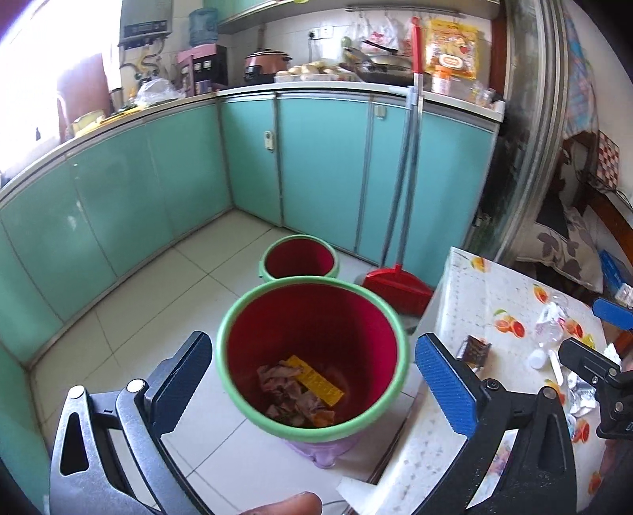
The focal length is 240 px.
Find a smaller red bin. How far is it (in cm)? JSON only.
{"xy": [298, 258], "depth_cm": 89.2}
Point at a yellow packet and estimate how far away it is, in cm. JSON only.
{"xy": [316, 382], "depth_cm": 42.8}
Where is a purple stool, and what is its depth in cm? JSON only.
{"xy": [324, 452], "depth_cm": 42.7}
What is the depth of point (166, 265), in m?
1.110
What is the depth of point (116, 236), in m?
0.880
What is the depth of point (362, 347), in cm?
40.9
